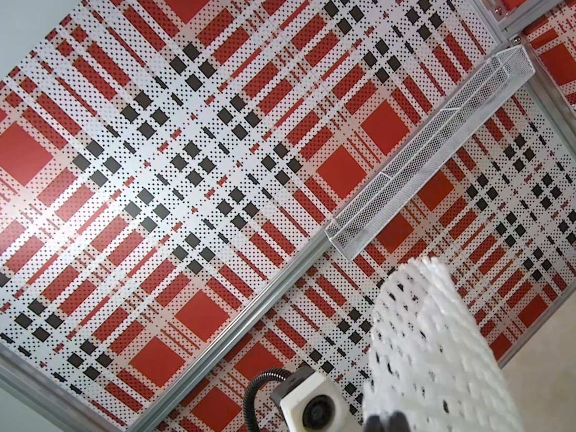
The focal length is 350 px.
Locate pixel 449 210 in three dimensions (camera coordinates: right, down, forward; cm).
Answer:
(32.9, -1.2, 67.1)

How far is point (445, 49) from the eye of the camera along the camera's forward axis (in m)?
0.638

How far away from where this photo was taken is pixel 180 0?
66.5 cm

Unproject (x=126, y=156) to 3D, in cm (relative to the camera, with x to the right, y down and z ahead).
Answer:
(-25.8, -9.1, 69.5)

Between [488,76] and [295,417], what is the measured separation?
623 mm

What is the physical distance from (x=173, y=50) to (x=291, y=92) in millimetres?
197

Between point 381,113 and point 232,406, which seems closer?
point 381,113

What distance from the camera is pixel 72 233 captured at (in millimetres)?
715

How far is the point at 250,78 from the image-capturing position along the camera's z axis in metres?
0.669

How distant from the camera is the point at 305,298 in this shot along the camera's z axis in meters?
0.702

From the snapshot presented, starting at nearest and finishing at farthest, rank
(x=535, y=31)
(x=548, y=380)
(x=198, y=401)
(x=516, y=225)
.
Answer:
(x=548, y=380) < (x=535, y=31) < (x=516, y=225) < (x=198, y=401)

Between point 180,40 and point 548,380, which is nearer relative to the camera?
point 548,380

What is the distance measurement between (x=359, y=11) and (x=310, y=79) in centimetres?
14.3

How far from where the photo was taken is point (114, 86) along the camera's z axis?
0.686 metres

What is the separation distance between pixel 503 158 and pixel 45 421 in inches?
39.44

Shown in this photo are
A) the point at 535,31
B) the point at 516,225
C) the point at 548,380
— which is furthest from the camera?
the point at 516,225

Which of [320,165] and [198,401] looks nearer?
[320,165]

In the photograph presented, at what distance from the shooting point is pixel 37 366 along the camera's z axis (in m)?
0.744

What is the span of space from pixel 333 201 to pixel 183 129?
0.282m

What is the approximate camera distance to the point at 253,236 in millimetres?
696

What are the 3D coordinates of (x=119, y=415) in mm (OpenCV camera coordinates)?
(-302, 352, 745)

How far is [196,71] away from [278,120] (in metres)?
0.150

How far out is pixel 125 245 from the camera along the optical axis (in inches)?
28.01
